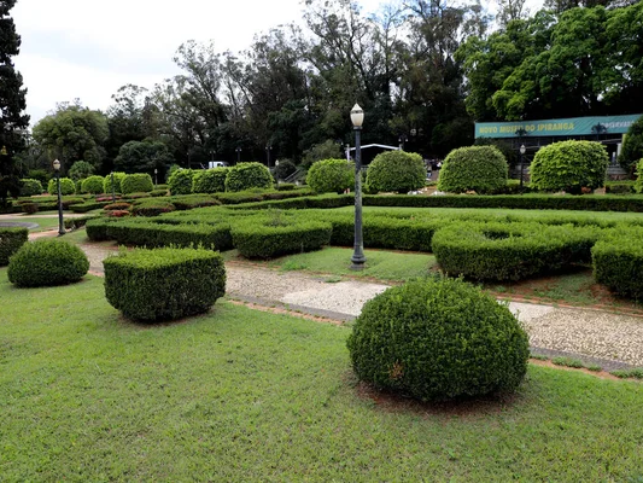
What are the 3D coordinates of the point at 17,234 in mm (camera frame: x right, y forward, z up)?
(-7598, 11781, 167)

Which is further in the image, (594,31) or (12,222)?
(594,31)

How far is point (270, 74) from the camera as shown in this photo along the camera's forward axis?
49674 mm

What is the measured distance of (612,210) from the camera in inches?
612

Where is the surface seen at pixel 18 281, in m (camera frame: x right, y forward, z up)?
(-5.42, 8.43, -0.72)

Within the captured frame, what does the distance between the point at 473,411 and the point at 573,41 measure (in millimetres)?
35276

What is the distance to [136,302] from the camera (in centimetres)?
561

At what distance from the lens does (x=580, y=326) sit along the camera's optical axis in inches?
216

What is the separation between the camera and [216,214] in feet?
47.5

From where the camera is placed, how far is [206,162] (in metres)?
55.5

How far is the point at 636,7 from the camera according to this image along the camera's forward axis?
29.1 meters

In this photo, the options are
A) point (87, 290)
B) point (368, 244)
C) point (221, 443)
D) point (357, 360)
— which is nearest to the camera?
point (221, 443)

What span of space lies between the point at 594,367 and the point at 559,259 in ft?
11.9

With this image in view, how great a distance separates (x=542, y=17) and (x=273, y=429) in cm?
3946

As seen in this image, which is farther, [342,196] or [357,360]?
[342,196]

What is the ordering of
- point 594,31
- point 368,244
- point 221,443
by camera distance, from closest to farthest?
point 221,443 → point 368,244 → point 594,31

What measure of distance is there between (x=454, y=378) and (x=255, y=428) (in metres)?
1.42

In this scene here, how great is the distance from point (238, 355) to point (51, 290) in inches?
206

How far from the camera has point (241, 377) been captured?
13.3 feet

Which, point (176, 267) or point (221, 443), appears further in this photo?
point (176, 267)

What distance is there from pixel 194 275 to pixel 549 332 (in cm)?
427

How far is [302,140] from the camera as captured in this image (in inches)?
1782

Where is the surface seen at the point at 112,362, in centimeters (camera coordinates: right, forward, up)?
(-198, 448, -115)
